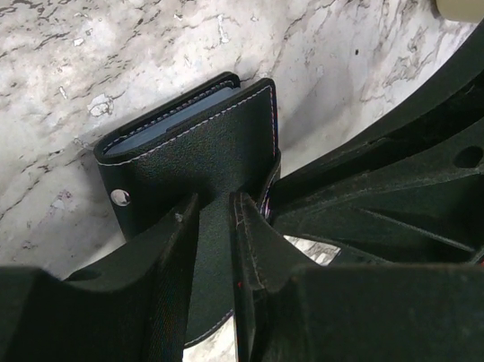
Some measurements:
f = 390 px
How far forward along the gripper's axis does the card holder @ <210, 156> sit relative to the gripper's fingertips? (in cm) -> 1.3 centimeters more.
